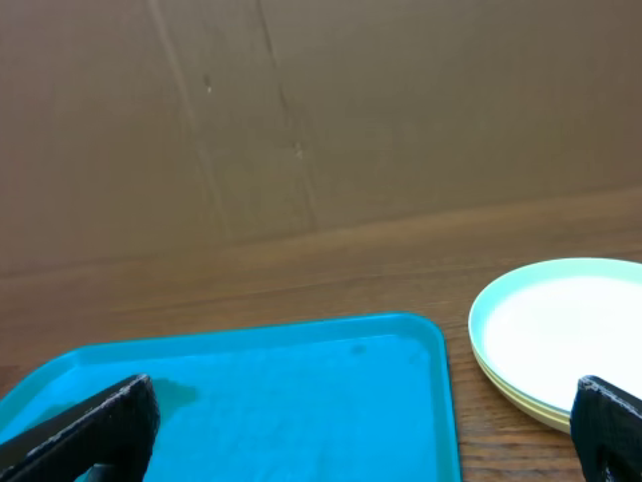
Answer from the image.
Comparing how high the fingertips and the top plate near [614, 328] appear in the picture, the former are lower.
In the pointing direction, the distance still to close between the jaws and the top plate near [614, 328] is 212 mm.
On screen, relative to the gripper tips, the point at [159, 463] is lower.
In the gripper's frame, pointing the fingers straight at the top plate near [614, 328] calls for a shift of 199 mm to the right and 136 mm down.
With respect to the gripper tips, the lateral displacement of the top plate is 199 mm to the right.
